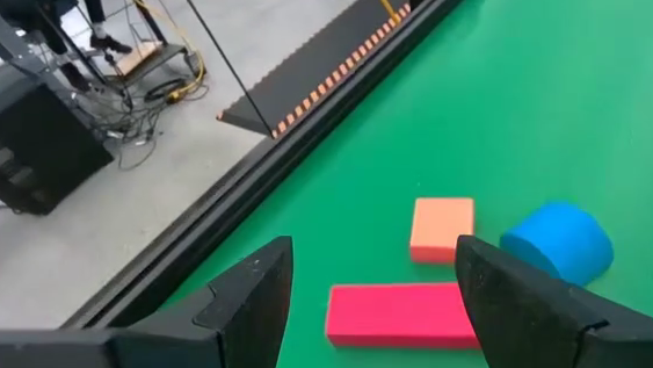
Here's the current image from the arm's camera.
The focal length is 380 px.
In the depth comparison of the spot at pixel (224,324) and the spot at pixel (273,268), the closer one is the spot at pixel (224,324).
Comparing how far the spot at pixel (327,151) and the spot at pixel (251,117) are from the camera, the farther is the spot at pixel (251,117).
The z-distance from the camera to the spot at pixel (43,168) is 192 centimetres.
